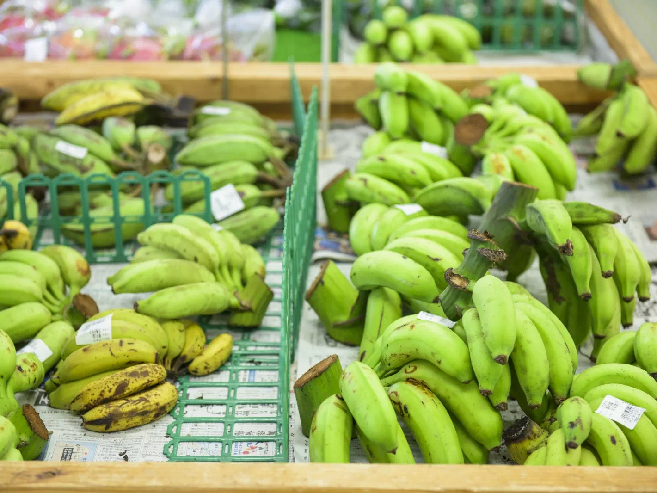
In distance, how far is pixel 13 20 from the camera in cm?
323

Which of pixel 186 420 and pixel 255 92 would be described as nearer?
pixel 186 420

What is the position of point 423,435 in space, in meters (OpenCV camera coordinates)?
(0.17, 0.34, 1.37)

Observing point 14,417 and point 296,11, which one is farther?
point 296,11

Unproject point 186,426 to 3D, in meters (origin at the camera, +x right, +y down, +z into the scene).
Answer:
(-0.30, 0.38, 1.59)

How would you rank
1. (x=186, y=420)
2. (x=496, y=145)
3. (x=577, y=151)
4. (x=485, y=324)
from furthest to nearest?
(x=577, y=151) > (x=496, y=145) > (x=186, y=420) > (x=485, y=324)

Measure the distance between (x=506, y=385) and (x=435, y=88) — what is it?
139 centimetres

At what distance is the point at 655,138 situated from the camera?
250 centimetres

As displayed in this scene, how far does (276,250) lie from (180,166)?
0.46 m

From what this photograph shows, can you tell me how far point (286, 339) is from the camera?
1.45 metres

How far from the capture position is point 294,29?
154 inches

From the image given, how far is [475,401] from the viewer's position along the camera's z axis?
1.38 metres

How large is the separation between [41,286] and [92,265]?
33 cm

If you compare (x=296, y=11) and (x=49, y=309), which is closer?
(x=49, y=309)

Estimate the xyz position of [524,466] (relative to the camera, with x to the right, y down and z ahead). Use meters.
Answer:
(0.31, 0.34, 1.18)

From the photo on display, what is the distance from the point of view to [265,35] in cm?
328

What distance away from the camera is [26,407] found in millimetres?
1436

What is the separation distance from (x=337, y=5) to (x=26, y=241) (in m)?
1.94

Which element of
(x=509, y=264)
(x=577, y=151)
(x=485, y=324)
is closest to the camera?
(x=485, y=324)

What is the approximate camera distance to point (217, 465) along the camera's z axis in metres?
1.19

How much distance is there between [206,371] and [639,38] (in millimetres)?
2743

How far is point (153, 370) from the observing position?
1584 mm

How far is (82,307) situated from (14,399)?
33cm
